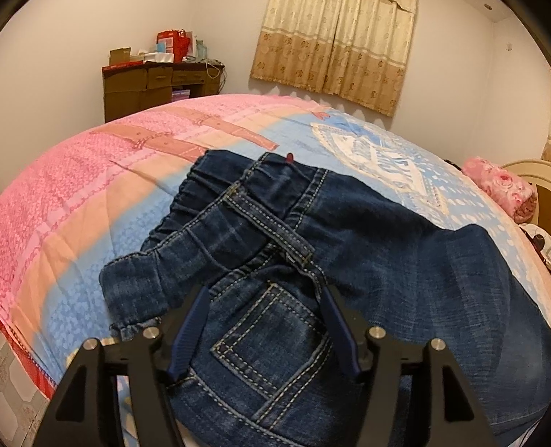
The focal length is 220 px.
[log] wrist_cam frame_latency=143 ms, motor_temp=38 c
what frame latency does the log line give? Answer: 143 ms
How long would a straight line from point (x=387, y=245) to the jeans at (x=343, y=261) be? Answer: About 0.047 meters
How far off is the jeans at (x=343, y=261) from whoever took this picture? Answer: About 0.133 meters
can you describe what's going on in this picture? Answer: a pair of dark blue denim jeans is lying rumpled on a bed with a colorful pink, blue and white sheet. two black gripper fingers reach in from the bottom edge. behind the bed there's a patterned curtain and a dark wooden cabinet with a few things on top.
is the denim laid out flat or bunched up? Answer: bunched up and rumpled
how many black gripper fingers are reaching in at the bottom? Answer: there are two gripper fingers.
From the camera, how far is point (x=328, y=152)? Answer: About 0.377 meters
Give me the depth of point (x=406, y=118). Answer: About 1.726 meters
